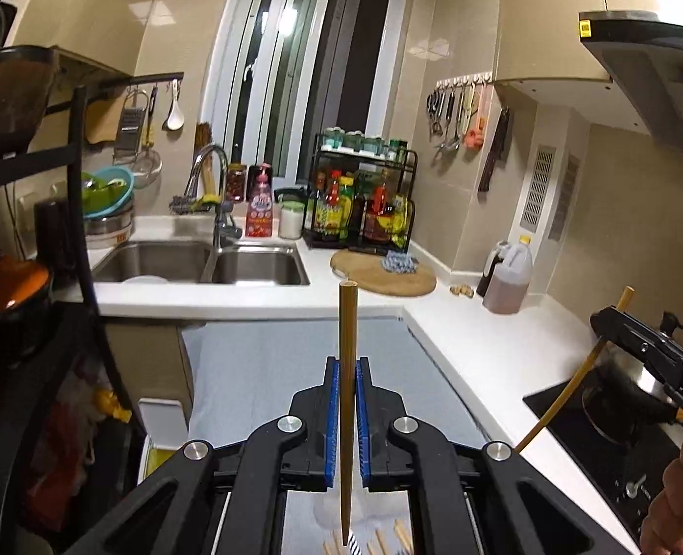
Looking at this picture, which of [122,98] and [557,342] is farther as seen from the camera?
[122,98]

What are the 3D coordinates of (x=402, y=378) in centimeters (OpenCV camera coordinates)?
(12.7, 20.9, 59.3)

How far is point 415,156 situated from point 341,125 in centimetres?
34.5

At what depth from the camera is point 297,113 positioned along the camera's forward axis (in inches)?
43.94

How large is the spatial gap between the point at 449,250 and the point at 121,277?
1.160 meters

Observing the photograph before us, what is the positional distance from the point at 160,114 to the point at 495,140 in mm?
1179

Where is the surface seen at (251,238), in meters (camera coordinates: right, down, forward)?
(-0.348, -0.152, 1.120)

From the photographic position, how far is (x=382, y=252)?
1.111 meters

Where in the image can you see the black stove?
(613, 402)

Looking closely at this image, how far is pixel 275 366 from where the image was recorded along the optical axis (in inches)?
22.63

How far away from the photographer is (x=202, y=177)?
3.572 ft

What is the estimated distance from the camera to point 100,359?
0.583 m

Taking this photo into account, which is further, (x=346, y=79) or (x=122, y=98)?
(x=346, y=79)

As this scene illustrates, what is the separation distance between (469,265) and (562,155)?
0.501 meters

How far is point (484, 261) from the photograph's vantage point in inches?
37.51

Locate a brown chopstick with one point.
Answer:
(349, 324)

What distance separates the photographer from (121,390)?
65.4 centimetres

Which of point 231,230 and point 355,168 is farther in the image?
point 355,168

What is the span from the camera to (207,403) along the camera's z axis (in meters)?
0.458
